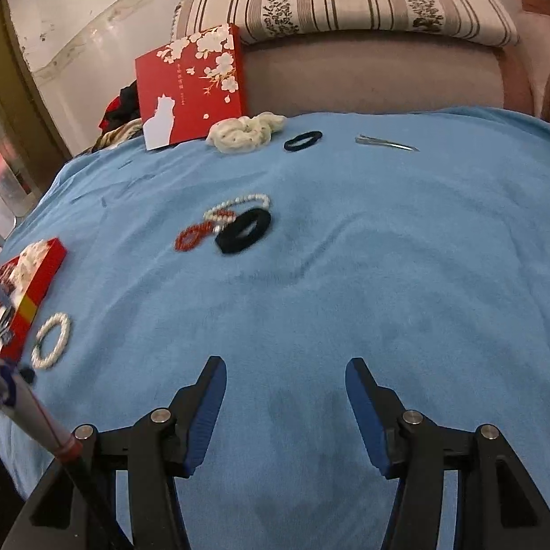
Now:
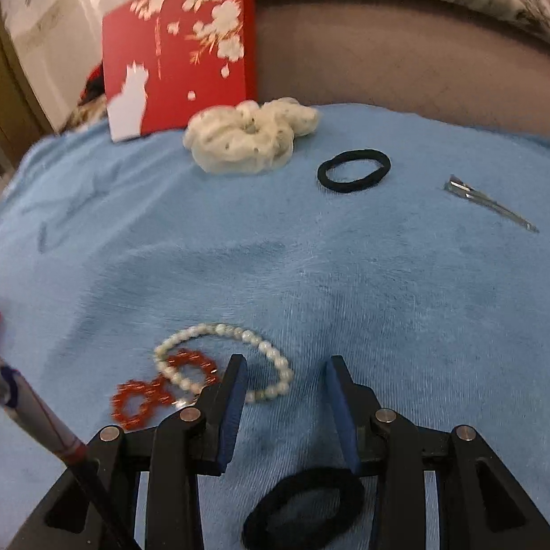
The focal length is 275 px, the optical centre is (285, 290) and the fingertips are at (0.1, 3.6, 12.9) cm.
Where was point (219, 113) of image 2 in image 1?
[228, 122]
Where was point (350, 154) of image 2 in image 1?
[302, 135]
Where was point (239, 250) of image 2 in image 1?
[244, 177]
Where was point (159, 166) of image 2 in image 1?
[190, 156]
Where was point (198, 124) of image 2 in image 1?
[216, 128]
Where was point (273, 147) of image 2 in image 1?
[259, 137]
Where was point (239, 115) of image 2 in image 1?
[239, 123]
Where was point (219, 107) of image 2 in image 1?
[227, 119]
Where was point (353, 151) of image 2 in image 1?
[304, 134]
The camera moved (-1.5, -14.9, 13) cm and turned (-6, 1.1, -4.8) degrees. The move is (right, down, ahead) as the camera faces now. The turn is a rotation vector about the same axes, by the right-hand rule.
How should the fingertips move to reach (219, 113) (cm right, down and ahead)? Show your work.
Match in image 1: (228, 122)
Lens distortion: too large to triangulate
Depth by eye ≈ 20.2 cm
Right of the camera ≈ -5.8 cm
Down from the camera ≈ -15.7 cm
Offset = (right, down, depth) − fingertips = (-5.8, -15.7, 20.2) − (0.1, 3.6, 12.9) = (-5.9, -19.3, 7.3) cm
Between the fingers? no
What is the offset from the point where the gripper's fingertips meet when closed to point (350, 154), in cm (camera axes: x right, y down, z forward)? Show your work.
Match in image 1: (302, 135)
Lens distortion: too large to triangulate
Depth by eye ≈ 19.3 cm
Right of the camera ≈ 5.1 cm
Down from the camera ≈ -10.7 cm
Offset = (right, down, depth) − fingertips = (5.1, -10.7, 19.3) − (0.1, 3.6, 12.9) = (5.0, -14.3, 6.4) cm
Between the fingers? no
